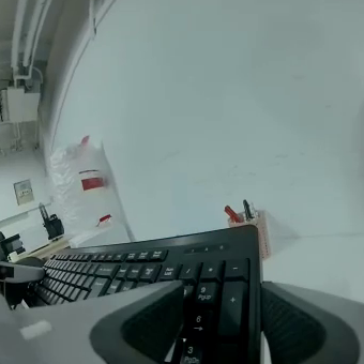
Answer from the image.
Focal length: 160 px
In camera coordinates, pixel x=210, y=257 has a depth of 11.9 cm.
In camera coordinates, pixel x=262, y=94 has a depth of 34.1 cm.
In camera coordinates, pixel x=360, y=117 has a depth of 20.3 cm.
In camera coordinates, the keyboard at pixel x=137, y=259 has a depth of 14.3 cm.
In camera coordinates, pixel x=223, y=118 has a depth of 42.4 cm.
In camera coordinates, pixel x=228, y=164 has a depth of 43.6 cm.
